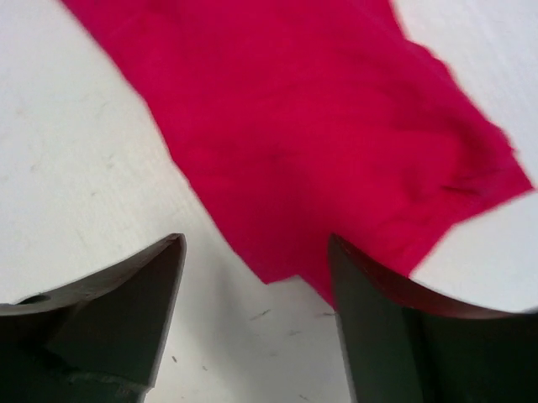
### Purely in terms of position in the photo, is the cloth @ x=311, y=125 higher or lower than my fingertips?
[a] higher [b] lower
a

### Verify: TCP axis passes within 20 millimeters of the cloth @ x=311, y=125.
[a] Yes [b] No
b

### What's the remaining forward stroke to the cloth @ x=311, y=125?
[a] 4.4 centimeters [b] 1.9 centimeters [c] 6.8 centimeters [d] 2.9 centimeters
c

